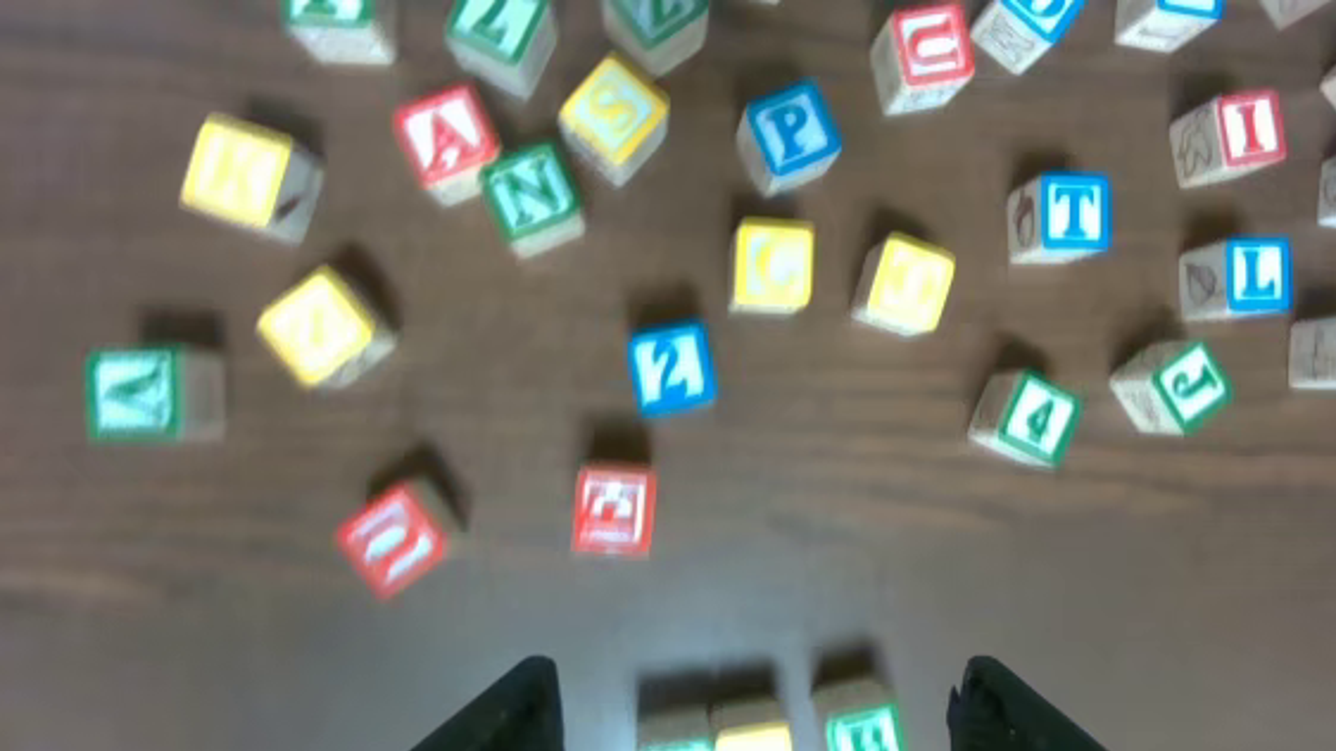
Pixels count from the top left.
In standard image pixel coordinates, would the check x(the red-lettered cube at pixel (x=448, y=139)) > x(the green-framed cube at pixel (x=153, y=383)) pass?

yes

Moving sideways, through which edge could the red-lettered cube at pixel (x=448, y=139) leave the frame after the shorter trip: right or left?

left

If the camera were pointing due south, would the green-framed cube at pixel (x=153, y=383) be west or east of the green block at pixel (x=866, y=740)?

east

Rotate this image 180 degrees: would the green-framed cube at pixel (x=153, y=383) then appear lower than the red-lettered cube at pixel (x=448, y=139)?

no

